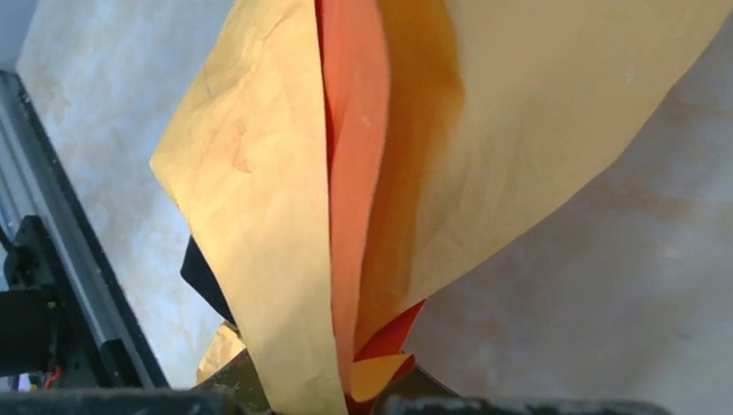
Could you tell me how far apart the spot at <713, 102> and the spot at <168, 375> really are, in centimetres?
29.7 cm
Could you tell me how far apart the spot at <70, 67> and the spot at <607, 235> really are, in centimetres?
41.1 cm
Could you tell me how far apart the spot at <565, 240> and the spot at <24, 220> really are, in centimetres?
42.5 cm
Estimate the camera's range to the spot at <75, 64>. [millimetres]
385 mm
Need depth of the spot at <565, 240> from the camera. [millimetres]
171 mm
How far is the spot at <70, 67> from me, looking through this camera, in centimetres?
39.0 cm
